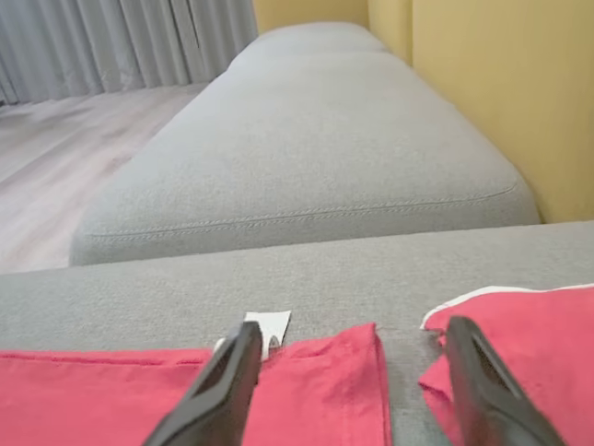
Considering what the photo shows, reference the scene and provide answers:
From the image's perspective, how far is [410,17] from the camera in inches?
57.21

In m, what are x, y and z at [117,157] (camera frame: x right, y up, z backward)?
(-0.747, 0.266, -2.064)

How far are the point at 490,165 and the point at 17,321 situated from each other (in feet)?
1.606

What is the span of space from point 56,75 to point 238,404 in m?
4.059

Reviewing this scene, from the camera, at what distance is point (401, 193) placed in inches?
19.73

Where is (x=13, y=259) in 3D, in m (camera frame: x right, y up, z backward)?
(-0.754, -0.102, -1.287)

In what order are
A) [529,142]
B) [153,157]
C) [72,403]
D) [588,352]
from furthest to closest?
1. [153,157]
2. [529,142]
3. [72,403]
4. [588,352]

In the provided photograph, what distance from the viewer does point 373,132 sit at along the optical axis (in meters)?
0.633

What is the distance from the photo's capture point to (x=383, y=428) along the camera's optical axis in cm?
16.6

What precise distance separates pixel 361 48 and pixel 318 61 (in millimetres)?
370

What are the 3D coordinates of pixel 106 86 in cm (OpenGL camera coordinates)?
(-136.5, 96.7, -363.3)

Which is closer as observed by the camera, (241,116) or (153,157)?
(153,157)

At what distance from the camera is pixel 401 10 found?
1.485m

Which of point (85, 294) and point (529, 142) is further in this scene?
point (529, 142)

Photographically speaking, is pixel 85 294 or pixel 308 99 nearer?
pixel 85 294

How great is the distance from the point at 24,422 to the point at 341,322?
15.1 centimetres

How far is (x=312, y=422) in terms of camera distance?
0.175 m

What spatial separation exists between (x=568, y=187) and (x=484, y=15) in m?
0.382

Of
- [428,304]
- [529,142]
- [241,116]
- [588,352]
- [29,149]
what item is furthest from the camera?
[29,149]

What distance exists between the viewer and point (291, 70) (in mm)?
1157

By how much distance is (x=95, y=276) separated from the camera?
34.9 cm

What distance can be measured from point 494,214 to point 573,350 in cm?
36.3

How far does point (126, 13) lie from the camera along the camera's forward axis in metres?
3.439
